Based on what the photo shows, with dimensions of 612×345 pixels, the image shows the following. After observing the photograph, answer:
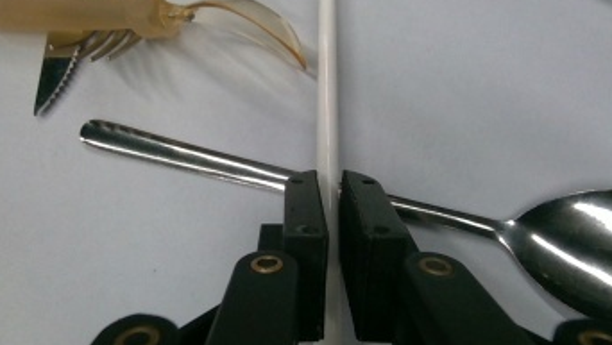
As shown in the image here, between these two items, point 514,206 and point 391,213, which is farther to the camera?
point 514,206

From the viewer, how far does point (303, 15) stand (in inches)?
5.40

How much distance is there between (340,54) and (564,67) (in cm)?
7.1

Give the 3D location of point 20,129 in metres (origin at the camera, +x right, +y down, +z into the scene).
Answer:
(-0.096, -0.015, 0.127)

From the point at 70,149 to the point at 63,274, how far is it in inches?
1.58

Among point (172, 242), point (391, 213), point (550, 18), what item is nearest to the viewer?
point (391, 213)

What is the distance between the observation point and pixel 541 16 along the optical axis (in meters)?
0.134

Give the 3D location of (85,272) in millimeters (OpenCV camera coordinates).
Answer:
(-65, 29, 111)

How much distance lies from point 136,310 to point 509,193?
111 millimetres

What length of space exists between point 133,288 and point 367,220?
0.240ft

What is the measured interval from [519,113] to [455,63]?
0.025 m

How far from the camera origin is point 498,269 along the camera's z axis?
107 millimetres

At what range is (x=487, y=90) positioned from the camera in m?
0.125

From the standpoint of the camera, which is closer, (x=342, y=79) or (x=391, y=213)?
(x=391, y=213)

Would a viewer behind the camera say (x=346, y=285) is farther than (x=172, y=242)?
No

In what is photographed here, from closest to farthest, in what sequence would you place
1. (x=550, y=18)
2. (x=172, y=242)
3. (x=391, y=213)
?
1. (x=391, y=213)
2. (x=172, y=242)
3. (x=550, y=18)

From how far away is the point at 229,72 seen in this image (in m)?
0.131

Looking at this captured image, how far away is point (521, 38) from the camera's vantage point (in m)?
0.131

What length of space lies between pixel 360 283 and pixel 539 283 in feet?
0.198

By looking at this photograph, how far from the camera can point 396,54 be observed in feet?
0.430

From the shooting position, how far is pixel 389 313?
7.5 cm

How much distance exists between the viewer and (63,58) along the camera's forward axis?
0.135m

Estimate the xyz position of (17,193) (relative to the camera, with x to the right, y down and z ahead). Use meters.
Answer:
(-0.092, 0.007, 0.119)
